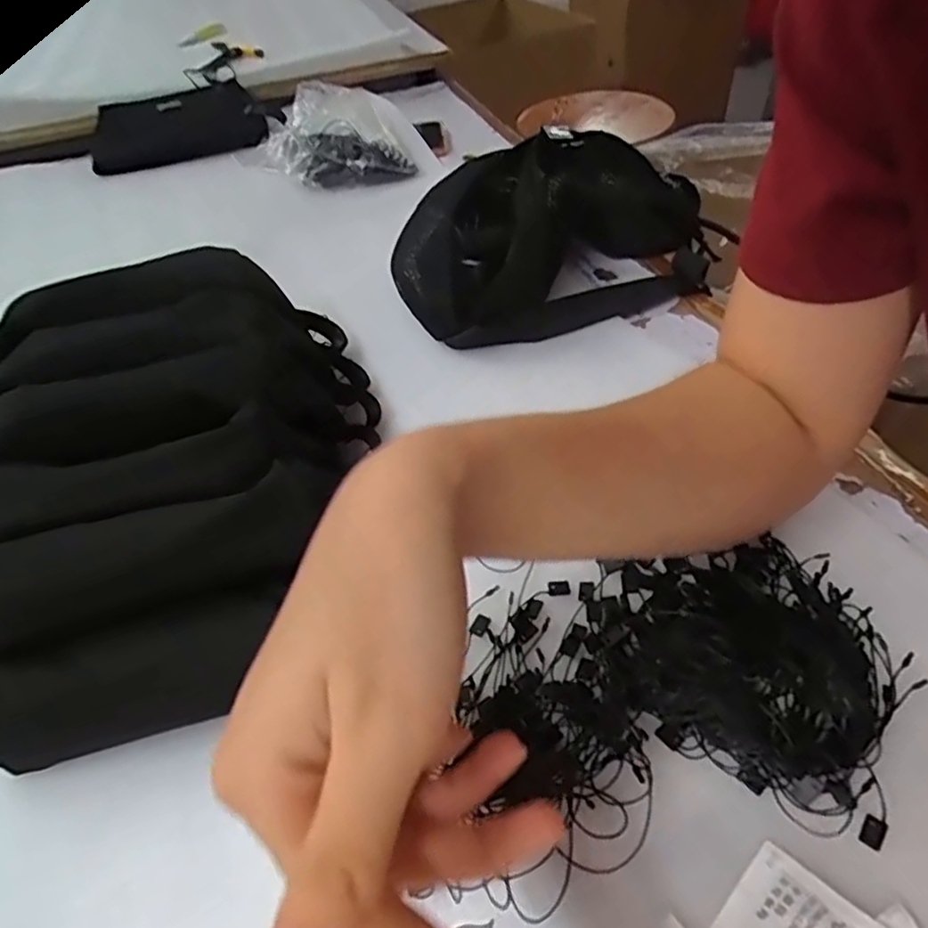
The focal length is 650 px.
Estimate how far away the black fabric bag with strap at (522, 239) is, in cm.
47.7
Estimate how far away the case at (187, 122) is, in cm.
68.1
